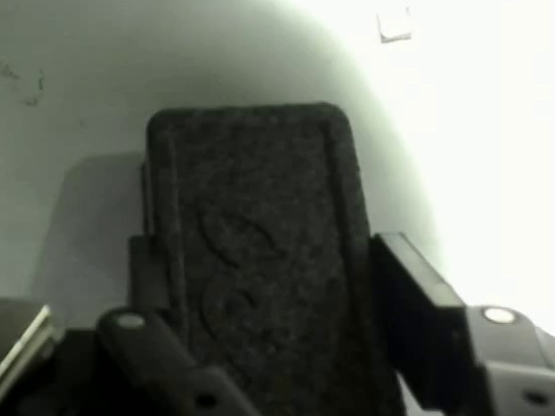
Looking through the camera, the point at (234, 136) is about 167 millimetres away.
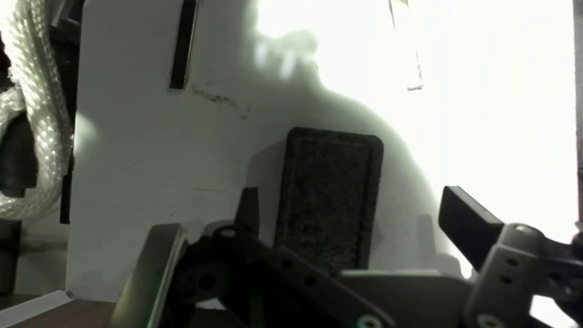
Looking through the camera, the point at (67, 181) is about 227 millimetres away.
